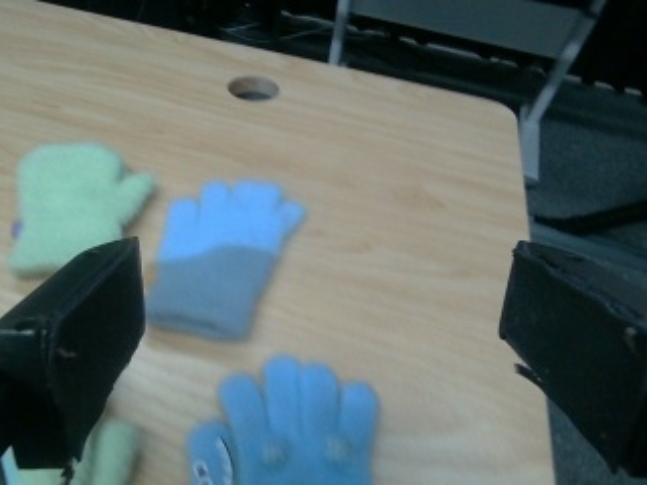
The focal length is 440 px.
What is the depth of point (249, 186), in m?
0.31
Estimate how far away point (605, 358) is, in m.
0.07
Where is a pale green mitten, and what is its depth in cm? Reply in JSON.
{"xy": [83, 197], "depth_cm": 27.6}
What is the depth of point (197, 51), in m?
0.47
